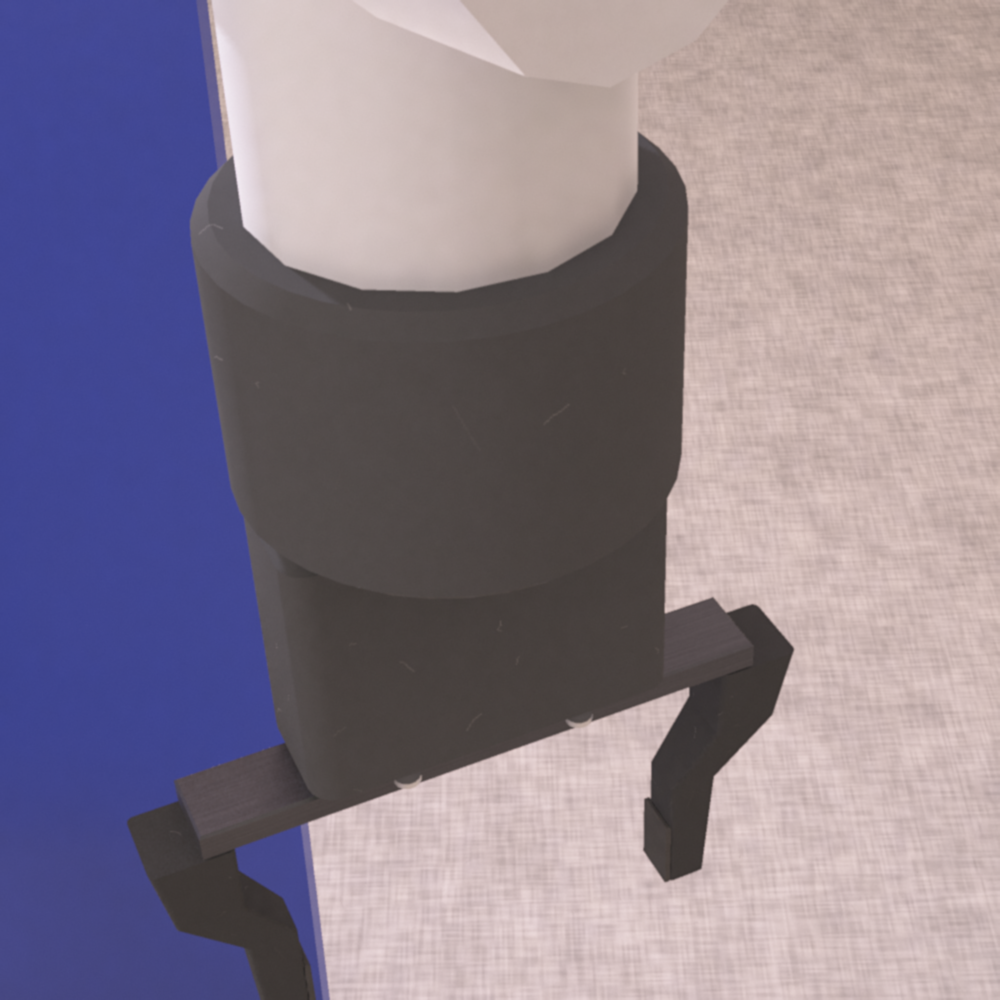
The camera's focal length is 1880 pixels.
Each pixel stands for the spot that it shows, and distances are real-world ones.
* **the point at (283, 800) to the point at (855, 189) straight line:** 269.5 centimetres
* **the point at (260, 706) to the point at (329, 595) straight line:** 44.7 centimetres
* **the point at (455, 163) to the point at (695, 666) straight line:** 14.0 centimetres
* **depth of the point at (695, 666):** 35.4 centimetres
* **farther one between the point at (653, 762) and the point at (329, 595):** The point at (653, 762)
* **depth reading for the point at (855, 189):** 290.6 centimetres
